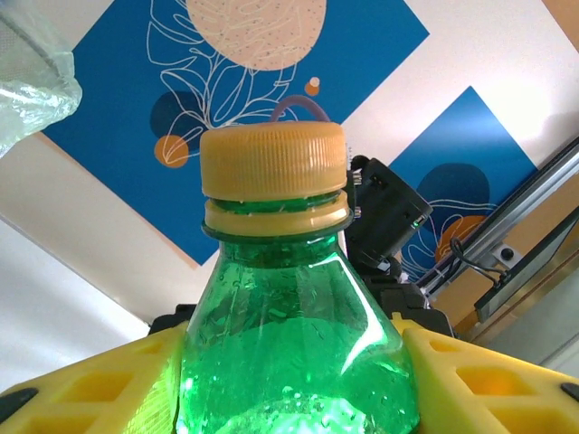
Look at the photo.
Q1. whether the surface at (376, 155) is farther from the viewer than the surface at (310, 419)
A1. Yes

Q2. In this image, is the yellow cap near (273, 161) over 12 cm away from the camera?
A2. No

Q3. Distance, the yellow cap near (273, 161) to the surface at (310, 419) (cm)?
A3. 4.7 cm

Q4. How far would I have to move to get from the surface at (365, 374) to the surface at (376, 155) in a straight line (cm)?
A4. 65.1 cm

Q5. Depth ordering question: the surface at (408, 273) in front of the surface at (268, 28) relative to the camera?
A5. No

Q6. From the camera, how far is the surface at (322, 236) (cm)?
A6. 7.2 cm

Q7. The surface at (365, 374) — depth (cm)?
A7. 6.8 cm

